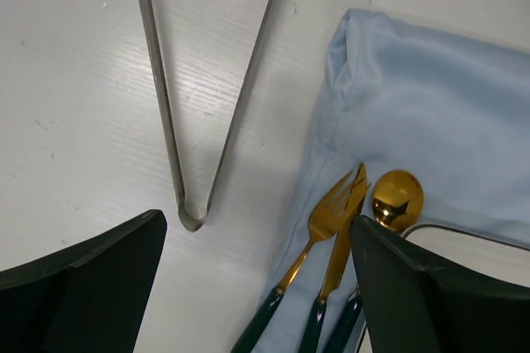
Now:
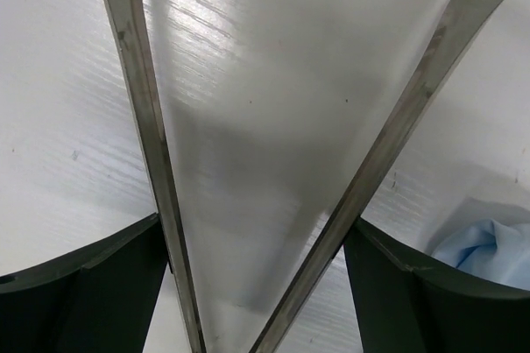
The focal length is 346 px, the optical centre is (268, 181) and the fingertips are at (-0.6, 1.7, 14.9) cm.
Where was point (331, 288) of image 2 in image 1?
[264, 104]
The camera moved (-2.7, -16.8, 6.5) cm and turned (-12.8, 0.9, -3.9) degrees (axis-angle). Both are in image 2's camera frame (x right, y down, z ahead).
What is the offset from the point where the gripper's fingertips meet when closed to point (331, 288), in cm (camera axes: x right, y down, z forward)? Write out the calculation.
Same point in image 1: (264, 104)
Lens distortion: small
Corrected for the turn = (264, 104) rotated by (12.8, -0.9, 3.9) degrees = (266, 17)
Disparity in y = 17 - 288 = -271 px
Pixels from centre = 17 - 181 = -164 px
Depth = (focal length * move down - pixels from centre * move ahead) / disparity = (346 * (-16.8) - (-164) * 6.5) / (-271) = (-5812.8 - (-1066)) / (-271) = -4746.8 / (-271) = 17.5 cm
Right of the camera = (x - centre x) * depth / focal length = (331 - 268) * 17.5 / 346 = 3.2 cm
Down from the camera = (y - centre y) * depth / focal length = (288 - 181) * 17.5 / 346 = 5.4 cm
From the fingertips = (right, down, depth) - fingertips = (3.2, 5.4, 17.5) - (-0.6, 1.7, 14.9) = (3.8, 3.7, 2.6) cm
If I closed now, would that point be between the fingertips? no
